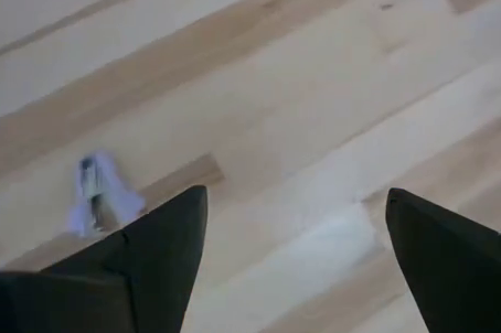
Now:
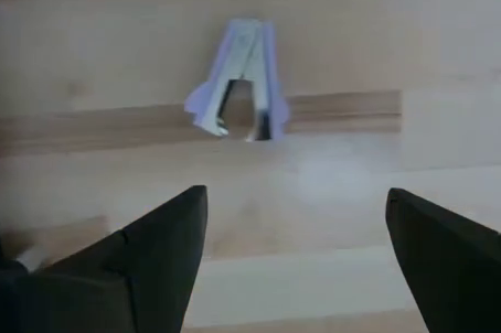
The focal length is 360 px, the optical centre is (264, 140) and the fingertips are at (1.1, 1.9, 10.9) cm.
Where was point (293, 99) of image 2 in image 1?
[144, 189]
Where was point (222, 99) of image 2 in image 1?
[93, 213]
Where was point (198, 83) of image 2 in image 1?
[71, 210]
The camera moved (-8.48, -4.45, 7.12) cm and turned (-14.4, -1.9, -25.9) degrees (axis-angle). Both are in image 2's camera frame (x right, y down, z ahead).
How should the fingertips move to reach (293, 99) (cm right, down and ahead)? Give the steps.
Match in image 1: (144, 189)
Lens distortion: small
Corrected for the turn = (144, 189) rotated by (14.4, 1.9, 25.9) degrees = (166, 46)
Parallax in x = 166 − 293 = -127 px
Pixels from centre = 166 − 264 = -98 px
Depth = (focal length × move right − pixels from centre × move ahead) ÷ parallax = (360 × (-8.48) − (-98) × 7.12) ÷ (-127) = (-3052.8 − (-697.76)) ÷ (-127) = -2355.04 ÷ (-127) = 18.5 cm
Right of the camera = (x − centre x) × depth ÷ focal length = (293 − 264) × 18.5 ÷ 360 = 1.5 cm
Down from the camera = (y − centre y) × depth ÷ focal length = (99 − 140) × 18.5 ÷ 360 = -2.1 cm
From the fingertips = (right, down, depth) − fingertips = (1.5, -2.1, 18.5) − (1.1, 1.9, 10.9) = (0.4, -4.0, 7.6) cm
If I closed now, would that point be between the fingertips? no
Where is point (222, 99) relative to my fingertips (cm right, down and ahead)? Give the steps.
Match in image 1: (93, 213)
Lens distortion: small
Corrected for the turn = (93, 213) rotated by (14.4, 1.9, 25.9) degrees = (111, 46)
Parallax in x = 111 − 222 = -111 px
Pixels from centre = 111 − 264 = -153 px
Depth = (focal length × move right − pixels from centre × move ahead) ÷ parallax = (360 × (-8.48) − (-153) × 7.12) ÷ (-111) = (-3052.8 − (-1089.36)) ÷ (-111) = -1963.44 ÷ (-111) = 17.7 cm
Right of the camera = (x − centre x) × depth ÷ focal length = (222 − 264) × 17.7 ÷ 360 = -2.1 cm
Down from the camera = (y − centre y) × depth ÷ focal length = (99 − 140) × 17.7 ÷ 360 = -2.0 cm
From the fingertips = (right, down, depth) − fingertips = (-2.1, -2.0, 17.7) − (1.1, 1.9, 10.9) = (-3.2, -3.9, 6.8) cm
If I closed now, would that point be between the fingertips? no
